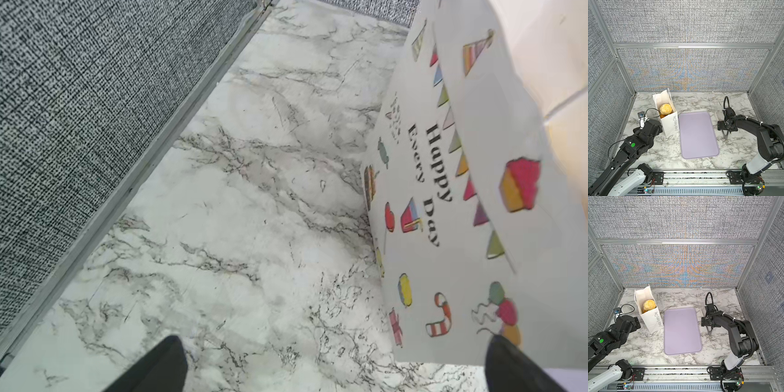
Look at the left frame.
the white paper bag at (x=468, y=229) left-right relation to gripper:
right
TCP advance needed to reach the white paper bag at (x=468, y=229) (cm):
6.7
